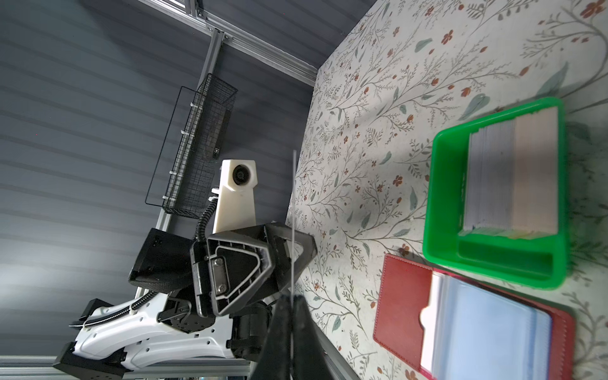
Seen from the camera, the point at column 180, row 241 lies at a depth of 25.8 centimeters.
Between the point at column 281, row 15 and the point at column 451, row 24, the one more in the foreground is the point at column 451, row 24.
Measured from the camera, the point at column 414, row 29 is 36.6 centimeters away.
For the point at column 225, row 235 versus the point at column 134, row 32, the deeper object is the point at column 134, row 32.
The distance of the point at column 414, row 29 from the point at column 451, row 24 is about 7.7 centimeters.
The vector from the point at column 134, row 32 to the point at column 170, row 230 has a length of 58.6 centimeters.
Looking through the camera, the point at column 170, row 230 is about 67.0 centimeters away.
